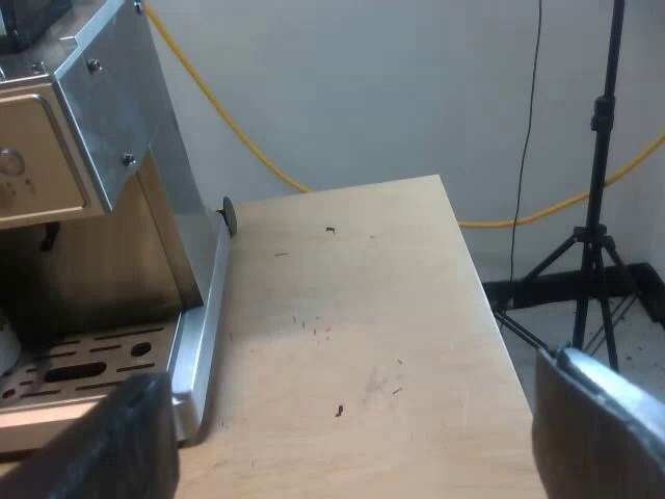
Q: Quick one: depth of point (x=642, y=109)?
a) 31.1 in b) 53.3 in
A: b
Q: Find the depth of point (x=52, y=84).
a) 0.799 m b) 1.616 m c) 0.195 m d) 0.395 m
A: d
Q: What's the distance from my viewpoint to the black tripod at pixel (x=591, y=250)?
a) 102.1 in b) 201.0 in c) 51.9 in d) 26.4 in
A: c
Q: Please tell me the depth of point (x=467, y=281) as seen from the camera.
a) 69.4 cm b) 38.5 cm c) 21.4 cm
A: a
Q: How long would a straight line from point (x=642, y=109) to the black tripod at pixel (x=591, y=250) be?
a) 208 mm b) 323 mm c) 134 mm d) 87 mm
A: b
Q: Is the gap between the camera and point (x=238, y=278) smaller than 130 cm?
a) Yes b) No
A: a
